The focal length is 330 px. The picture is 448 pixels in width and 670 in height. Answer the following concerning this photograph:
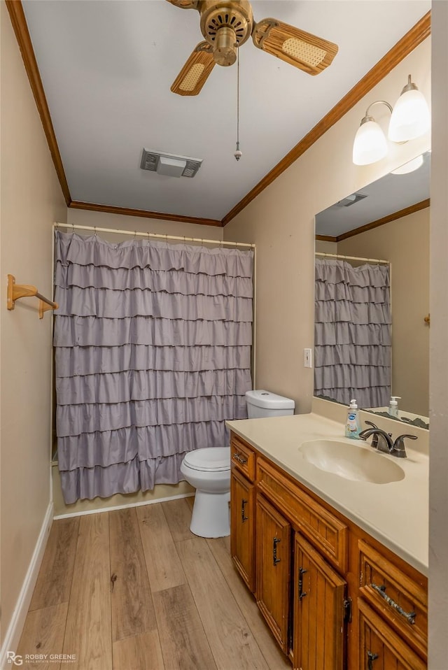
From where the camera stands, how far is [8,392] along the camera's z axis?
4.23 feet

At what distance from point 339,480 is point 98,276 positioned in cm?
206

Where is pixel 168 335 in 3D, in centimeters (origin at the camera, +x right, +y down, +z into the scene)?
(-43, 0, 257)

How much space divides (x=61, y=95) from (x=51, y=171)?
0.59m

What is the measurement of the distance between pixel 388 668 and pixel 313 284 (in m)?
1.63

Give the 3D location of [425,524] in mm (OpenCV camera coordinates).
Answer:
(499, 470, 820)

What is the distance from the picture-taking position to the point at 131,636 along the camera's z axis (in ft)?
4.65

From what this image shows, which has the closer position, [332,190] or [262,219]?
[332,190]

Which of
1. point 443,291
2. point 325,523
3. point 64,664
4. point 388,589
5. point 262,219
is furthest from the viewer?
point 262,219

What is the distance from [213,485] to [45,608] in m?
0.98

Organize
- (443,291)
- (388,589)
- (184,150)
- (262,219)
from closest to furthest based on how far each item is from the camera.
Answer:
(443,291) < (388,589) < (184,150) < (262,219)

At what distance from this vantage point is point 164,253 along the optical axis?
255cm

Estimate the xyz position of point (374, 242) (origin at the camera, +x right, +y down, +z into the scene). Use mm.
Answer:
(744, -460, 1645)

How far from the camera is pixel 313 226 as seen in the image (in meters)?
1.97

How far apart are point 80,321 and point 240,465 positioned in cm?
151

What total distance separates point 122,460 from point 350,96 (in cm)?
266

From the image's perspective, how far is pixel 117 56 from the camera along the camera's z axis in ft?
4.78

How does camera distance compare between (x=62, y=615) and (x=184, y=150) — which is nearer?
(x=62, y=615)

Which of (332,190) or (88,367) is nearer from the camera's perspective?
(332,190)

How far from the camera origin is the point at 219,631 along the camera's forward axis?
1.44 m

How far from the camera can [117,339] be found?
244 cm

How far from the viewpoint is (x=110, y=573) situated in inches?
70.6

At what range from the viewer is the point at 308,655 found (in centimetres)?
108
